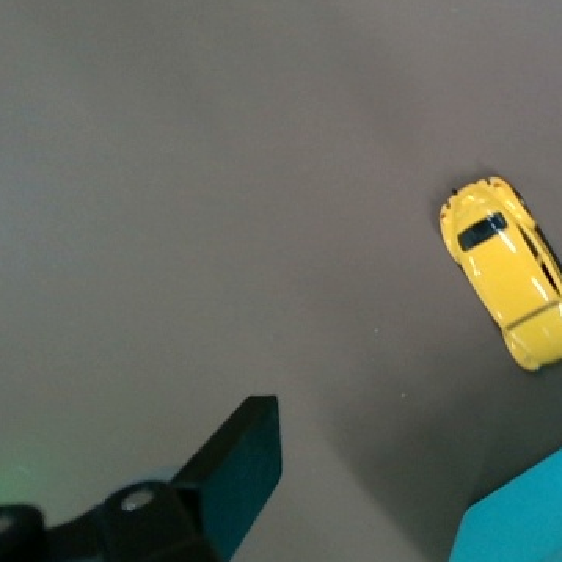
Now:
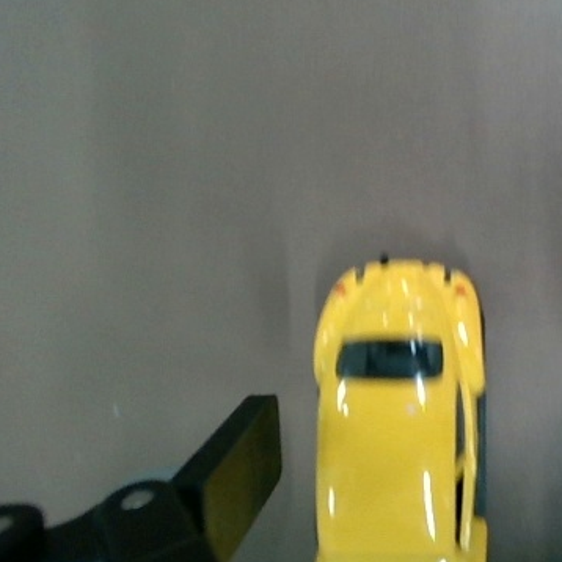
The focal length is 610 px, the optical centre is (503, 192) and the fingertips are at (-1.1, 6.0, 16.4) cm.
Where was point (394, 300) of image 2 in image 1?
[470, 206]
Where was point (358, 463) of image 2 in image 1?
[498, 286]
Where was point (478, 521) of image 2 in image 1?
out of view
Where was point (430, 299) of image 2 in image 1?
[485, 196]
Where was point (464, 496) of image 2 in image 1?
[551, 272]
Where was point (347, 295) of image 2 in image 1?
[447, 216]
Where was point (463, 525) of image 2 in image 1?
[558, 286]
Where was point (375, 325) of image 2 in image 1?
[467, 221]
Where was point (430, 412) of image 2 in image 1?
[513, 245]
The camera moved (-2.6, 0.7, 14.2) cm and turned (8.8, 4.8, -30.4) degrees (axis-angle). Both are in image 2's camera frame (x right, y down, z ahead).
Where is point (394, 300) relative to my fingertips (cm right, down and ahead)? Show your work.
In image 1: (470, 206)
Lens distortion: small
Corrected for the turn = (470, 206) rotated by (-8.8, -4.8, 30.4) degrees = (393, 264)
Disparity in y = 264 - 300 = -36 px
Pixels from centre = 264 - 192 = 72 px
Depth = (focal length * move down - pixels from centre * move ahead) / disparity = (610 * 0.7 - 72 * 14.2) / (-36) = (427 - 1022.4) / (-36) = -595.4 / (-36) = 16.5 cm
Right of the camera = (x - centre x) * depth / focal length = (394 - 503) * 16.5 / 610 = -2.9 cm
Down from the camera = (y - centre y) * depth / focal length = (300 - 192) * 16.5 / 610 = 2.9 cm
Offset = (right, down, depth) - fingertips = (-2.9, 2.9, 16.5) - (-1.1, 6.0, 16.4) = (-1.8, -3.1, 0.1) cm
Between the fingers? no
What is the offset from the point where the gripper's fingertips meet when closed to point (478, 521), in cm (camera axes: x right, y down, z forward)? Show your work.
In image 1: out of view, so can't triangulate
Depth by eye ~ 17.0 cm
Right of the camera = (x - centre x) * depth / focal length = (478 - 503) * 17.0 / 610 = -0.7 cm
Down from the camera = (y - centre y) * depth / focal length = (521 - 192) * 17.0 / 610 = 9.2 cm
Offset = (right, down, depth) - fingertips = (-0.7, 9.2, 17.0) - (-1.1, 6.0, 16.4) = (0.4, 3.2, 0.6) cm
Between the fingers? no
